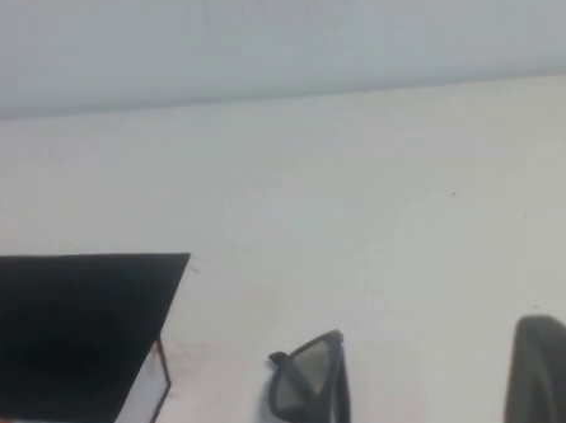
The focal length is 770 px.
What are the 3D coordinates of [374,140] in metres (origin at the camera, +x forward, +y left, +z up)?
(0.696, -0.082, 0.064)

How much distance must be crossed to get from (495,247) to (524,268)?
0.032m

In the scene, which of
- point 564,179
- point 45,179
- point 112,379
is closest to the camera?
point 112,379

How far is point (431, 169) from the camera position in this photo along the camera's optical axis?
63.4 cm

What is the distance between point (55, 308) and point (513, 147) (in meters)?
0.395

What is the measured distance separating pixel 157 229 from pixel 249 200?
0.079 metres

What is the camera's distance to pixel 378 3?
2.397ft

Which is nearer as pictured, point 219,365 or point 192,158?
point 219,365

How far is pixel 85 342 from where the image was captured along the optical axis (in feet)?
1.380

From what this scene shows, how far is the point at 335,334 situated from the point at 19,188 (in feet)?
1.282

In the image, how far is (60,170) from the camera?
0.725 meters

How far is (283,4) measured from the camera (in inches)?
29.03

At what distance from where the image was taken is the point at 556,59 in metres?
0.750

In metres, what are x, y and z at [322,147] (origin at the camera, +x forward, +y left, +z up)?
(0.698, -0.036, 0.057)

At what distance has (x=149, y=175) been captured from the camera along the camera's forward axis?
2.276ft

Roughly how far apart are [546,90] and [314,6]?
0.234m

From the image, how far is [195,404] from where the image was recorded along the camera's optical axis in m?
0.425

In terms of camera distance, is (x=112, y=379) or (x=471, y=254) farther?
(x=471, y=254)

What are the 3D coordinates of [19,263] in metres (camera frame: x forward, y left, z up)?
(0.506, 0.172, -0.034)

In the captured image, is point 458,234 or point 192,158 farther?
point 192,158

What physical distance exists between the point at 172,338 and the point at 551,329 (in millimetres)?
394

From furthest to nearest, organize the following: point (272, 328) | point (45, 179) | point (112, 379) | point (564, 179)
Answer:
point (45, 179), point (564, 179), point (272, 328), point (112, 379)

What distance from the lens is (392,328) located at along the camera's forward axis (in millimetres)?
460
